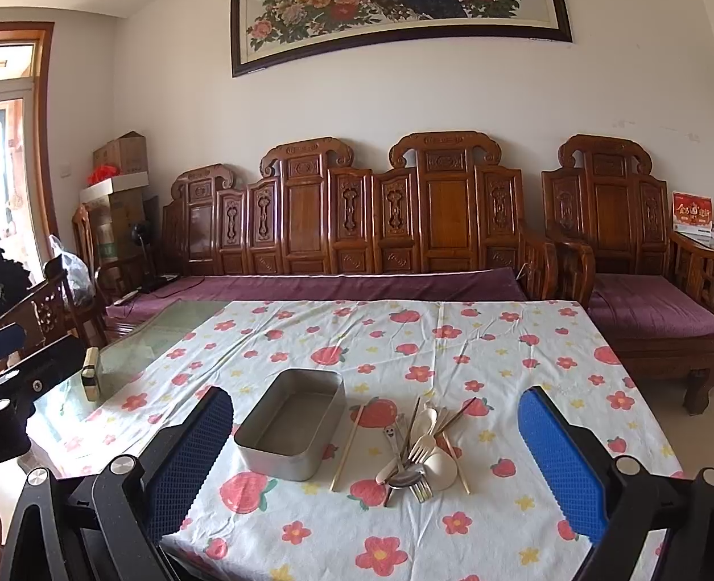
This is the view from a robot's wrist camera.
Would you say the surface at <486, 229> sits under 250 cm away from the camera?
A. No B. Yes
B.
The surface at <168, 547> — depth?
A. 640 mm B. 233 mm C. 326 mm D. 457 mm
C.
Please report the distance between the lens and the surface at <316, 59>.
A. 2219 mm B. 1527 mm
B.
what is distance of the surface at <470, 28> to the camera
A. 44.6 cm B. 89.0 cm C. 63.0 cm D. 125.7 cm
D.
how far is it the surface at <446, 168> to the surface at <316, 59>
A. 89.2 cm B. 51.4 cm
A.
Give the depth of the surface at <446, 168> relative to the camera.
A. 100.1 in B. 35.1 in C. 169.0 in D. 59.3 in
D.
